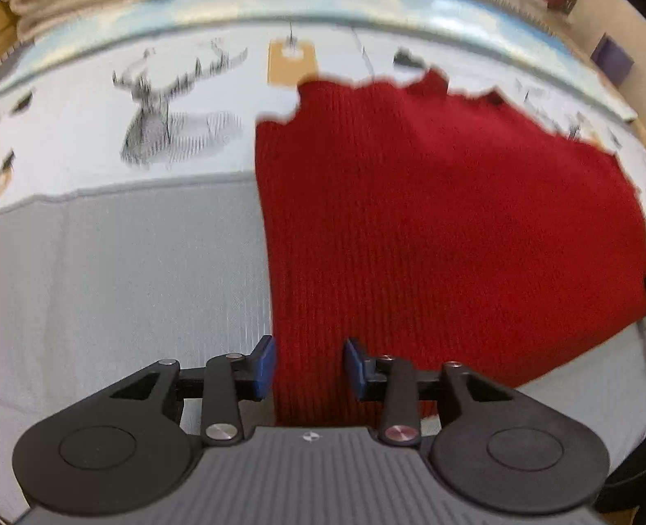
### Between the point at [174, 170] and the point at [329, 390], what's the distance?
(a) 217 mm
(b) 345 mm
(a)

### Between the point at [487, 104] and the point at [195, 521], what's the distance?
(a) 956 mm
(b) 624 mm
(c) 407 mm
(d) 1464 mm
(c)

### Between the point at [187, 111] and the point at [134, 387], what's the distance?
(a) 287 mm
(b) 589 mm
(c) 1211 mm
(a)

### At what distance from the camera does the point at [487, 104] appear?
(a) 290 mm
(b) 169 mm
(a)

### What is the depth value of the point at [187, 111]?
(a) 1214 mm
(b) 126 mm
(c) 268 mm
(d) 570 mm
(c)

